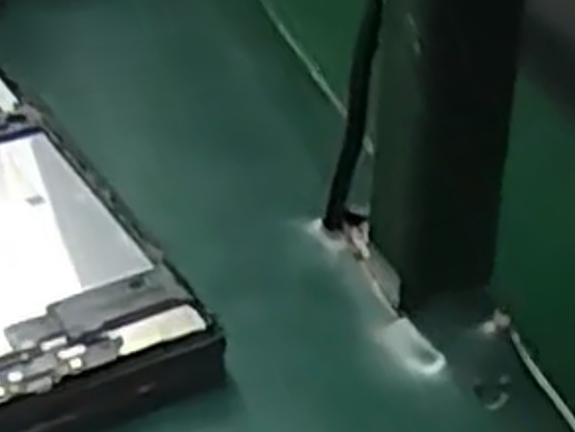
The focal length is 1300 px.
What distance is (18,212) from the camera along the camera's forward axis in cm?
58.0

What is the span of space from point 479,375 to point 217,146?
0.713ft

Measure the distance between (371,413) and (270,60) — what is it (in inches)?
11.90

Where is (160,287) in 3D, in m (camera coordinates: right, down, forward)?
(-0.051, 0.029, 0.530)

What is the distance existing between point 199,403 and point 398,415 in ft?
0.258

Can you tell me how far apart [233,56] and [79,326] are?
0.302 meters

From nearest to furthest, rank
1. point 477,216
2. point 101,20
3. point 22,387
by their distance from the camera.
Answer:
point 22,387 < point 477,216 < point 101,20

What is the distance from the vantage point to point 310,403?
1.707 feet

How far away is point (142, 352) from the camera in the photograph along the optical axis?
0.508 m

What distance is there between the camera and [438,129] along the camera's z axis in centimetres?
51.5

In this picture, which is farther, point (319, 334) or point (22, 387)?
point (319, 334)

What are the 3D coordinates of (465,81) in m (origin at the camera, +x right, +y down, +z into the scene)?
(0.069, -0.052, 0.497)

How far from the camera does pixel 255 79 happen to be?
2.435 ft

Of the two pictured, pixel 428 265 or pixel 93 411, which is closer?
pixel 93 411

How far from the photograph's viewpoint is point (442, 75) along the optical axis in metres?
0.498

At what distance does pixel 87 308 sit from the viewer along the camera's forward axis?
515mm

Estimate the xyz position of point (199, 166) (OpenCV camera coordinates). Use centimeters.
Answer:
(-4.4, -2.5, 66.1)

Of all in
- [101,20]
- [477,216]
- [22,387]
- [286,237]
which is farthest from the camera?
[101,20]

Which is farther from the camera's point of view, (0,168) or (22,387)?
(0,168)

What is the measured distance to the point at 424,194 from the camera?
536 mm

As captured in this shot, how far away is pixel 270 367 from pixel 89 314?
7.7 cm

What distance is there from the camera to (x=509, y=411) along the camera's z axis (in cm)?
51.5
